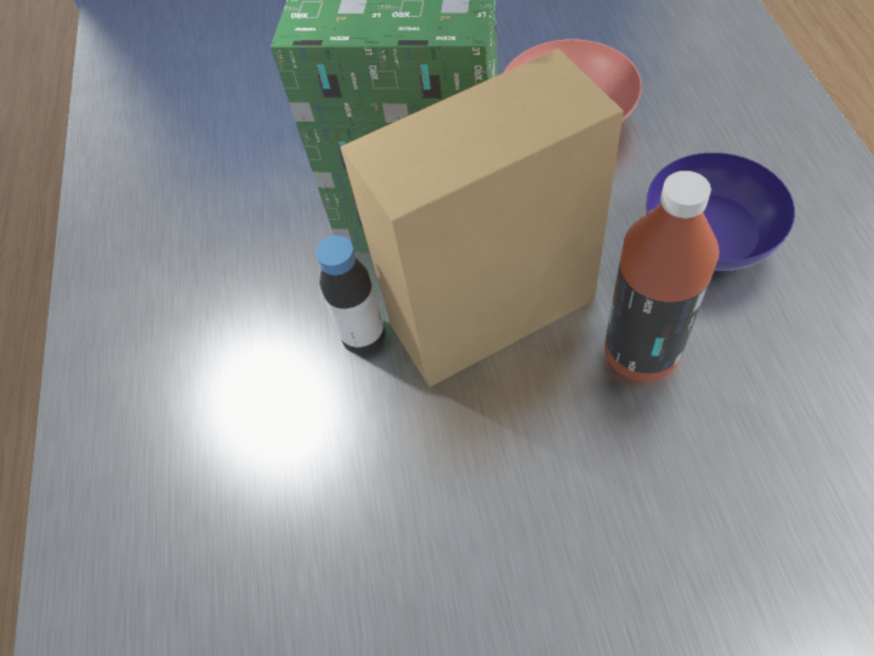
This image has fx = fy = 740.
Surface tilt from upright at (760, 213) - 52°
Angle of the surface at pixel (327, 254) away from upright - 90°
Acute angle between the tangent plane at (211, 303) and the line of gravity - 90°
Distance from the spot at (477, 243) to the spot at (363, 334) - 17.4 cm
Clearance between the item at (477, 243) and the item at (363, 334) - 0.6 cm
